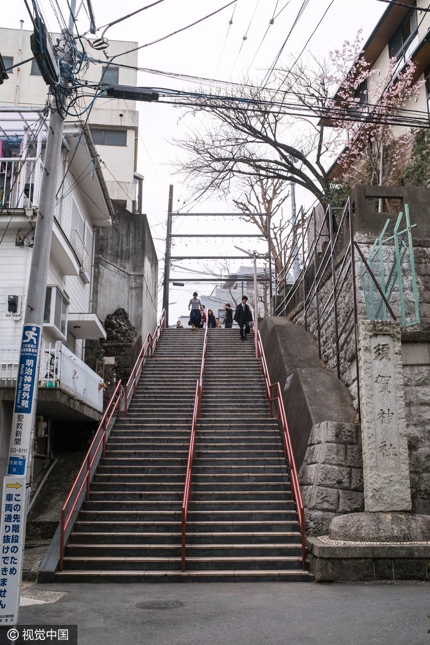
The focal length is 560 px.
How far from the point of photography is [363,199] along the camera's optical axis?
12.2m

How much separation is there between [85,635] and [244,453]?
6618 mm

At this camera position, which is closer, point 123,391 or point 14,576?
point 14,576

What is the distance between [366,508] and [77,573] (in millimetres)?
4311

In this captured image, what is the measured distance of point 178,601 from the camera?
6.62 metres

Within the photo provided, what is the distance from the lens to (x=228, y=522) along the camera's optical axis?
9.38 meters

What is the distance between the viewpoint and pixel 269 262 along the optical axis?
23906mm

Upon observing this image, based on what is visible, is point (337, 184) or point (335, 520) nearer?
point (335, 520)

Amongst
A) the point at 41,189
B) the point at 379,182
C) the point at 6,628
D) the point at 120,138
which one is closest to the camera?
the point at 6,628

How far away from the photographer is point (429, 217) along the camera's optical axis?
12.5 metres

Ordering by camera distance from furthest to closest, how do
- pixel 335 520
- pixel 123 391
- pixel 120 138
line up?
pixel 120 138, pixel 123 391, pixel 335 520

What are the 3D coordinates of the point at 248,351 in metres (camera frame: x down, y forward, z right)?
(0.92, 18.05, 1.07)

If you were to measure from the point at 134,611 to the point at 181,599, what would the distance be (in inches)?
29.8

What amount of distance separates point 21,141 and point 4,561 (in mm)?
11322

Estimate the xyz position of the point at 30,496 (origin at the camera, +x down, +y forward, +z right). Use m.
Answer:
(3.73, 12.04, -3.96)

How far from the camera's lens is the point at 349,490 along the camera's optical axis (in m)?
8.95

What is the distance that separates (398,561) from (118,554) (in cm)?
418

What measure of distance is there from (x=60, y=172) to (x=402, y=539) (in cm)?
1192

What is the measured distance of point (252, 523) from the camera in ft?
30.6

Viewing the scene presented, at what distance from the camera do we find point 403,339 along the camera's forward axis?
9469 millimetres

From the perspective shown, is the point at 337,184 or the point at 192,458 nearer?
the point at 192,458

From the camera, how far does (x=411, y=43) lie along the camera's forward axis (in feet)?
61.5

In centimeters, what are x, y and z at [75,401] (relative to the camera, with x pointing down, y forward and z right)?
(166, 1181, -294)
